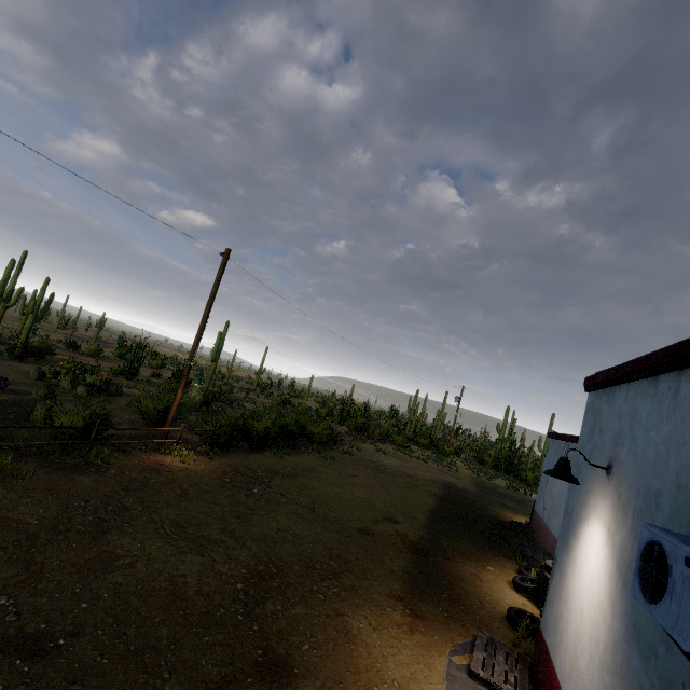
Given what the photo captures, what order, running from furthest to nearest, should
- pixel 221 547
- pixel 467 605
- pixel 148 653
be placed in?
1. pixel 467 605
2. pixel 221 547
3. pixel 148 653

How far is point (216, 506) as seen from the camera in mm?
8539

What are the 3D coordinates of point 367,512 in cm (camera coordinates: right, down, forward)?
(71, 536, 1104)

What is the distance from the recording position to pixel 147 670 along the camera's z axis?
3.92m

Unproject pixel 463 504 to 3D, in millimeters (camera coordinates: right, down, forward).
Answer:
(5545, 7469, 16203)

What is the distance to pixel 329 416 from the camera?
43750 mm

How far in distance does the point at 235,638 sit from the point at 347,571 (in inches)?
116

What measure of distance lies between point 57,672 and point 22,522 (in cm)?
349

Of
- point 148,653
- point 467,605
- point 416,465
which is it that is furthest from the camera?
point 416,465

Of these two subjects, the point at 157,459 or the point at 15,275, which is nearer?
the point at 157,459

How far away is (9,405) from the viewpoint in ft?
43.2

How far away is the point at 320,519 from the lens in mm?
9484

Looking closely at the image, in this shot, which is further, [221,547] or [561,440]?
[561,440]

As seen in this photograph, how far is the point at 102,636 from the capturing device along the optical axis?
13.7 ft

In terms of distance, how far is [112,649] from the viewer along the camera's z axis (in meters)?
4.05

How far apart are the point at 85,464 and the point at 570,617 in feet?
35.9

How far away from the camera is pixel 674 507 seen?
10.1 feet

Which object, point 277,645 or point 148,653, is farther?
point 277,645

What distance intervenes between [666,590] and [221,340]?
1408 inches

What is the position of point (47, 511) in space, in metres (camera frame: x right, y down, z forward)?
(-5.58, 3.13, 6.48)

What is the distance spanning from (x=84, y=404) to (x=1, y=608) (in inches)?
301

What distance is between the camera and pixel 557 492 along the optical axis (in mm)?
12391

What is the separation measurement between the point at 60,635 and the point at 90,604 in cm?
57
